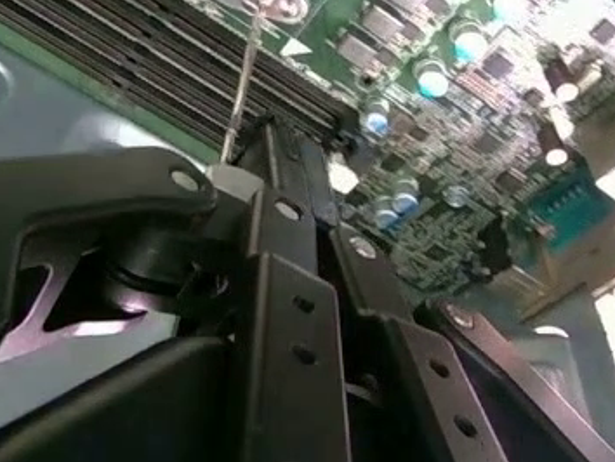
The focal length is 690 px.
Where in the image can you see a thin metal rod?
(245, 75)

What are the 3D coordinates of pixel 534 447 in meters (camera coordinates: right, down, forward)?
(0.033, 0.032, 0.107)

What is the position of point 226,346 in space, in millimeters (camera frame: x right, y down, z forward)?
(-11, 15, 90)

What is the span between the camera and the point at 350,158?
0.206 meters

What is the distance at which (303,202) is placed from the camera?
0.440ft

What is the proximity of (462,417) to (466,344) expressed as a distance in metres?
0.030

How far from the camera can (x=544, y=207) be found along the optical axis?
23.5 cm

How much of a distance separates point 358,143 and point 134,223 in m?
0.112

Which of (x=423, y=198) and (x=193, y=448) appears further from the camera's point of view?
(x=423, y=198)

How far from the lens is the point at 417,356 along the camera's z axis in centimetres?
9.9

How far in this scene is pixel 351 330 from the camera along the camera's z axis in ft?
0.363

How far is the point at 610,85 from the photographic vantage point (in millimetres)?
207

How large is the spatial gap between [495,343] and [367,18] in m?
0.103

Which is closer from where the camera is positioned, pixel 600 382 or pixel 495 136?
pixel 600 382

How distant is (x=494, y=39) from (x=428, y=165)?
0.047m

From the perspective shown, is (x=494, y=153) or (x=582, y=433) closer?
(x=582, y=433)

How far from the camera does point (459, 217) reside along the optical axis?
0.243 metres

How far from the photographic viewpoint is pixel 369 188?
0.777 ft
